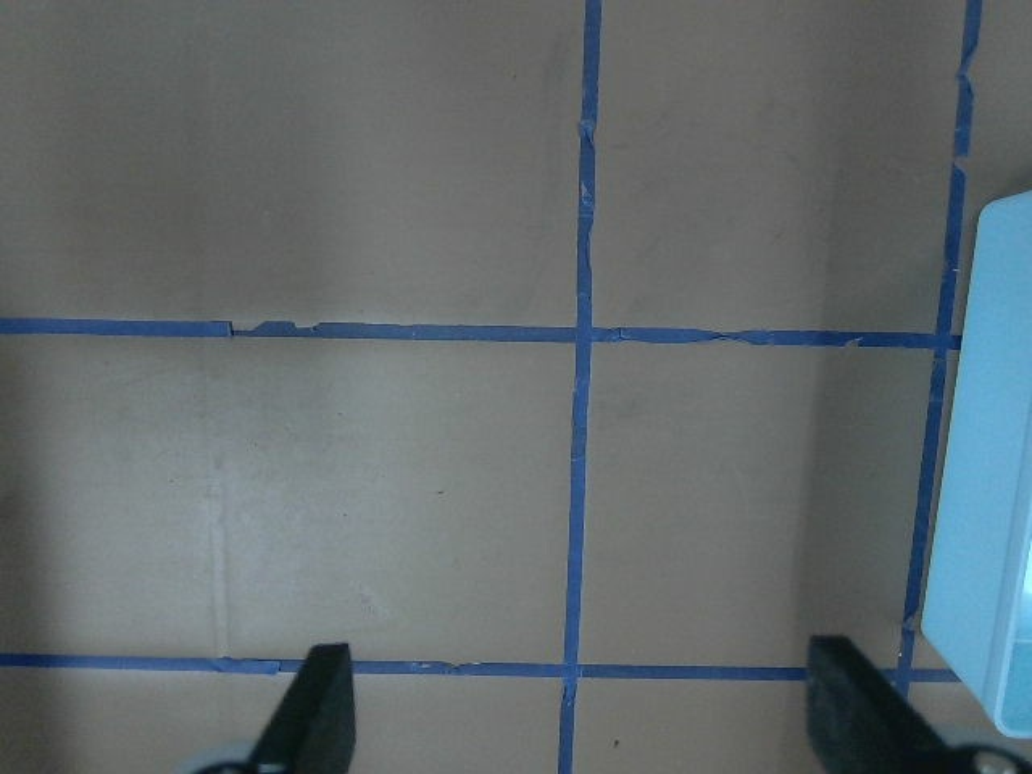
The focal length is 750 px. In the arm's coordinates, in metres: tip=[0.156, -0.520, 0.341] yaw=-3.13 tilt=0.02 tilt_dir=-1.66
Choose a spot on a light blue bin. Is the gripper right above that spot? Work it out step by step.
Light blue bin: pixel (976, 621)
Going straight down, the gripper lands at: (537, 425)
Error right in the image ~ 0.263 m
Error up in the image ~ -0.119 m
Image right, in the arm's axes = (cos(yaw), sin(yaw)) = (cos(-3.13), sin(-3.13)) = (-1.000, -0.012)
Image up, in the arm's axes = (-sin(yaw), cos(yaw)) = (0.012, -1.000)
Move = error right * image right + error up * image up = 0.263 * (-1.000, -0.012) + (-0.119) * (0.012, -1.000) = (-0.264, 0.116) m
Target = tip + move = (0.156, -0.520) + (-0.264, 0.116) = (-0.108, -0.404) m
Distance to move = sqrt((-0.264)**2 + 0.116**2) = 0.288 m
Lined up (within 0.02 m)? 0.288 >= 0.02, so no
